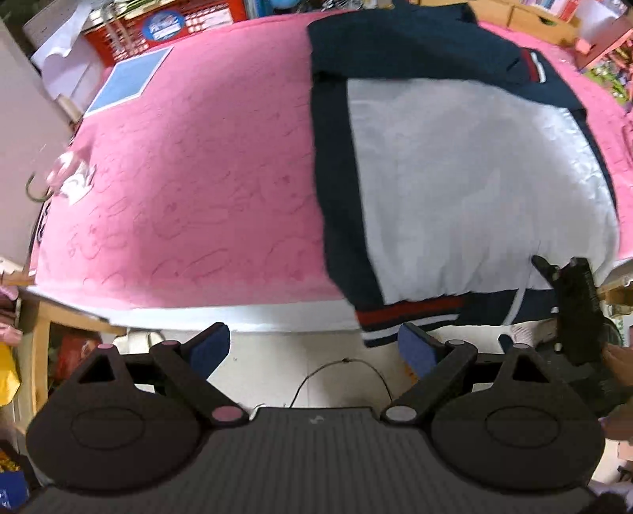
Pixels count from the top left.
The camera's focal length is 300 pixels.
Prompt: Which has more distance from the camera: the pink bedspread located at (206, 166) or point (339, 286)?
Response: The pink bedspread located at (206, 166) lies farther out.

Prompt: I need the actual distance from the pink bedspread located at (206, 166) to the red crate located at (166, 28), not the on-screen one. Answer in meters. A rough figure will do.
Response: About 0.40 m, straight-line.

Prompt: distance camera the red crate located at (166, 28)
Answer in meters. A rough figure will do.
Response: 0.38 m from the camera.

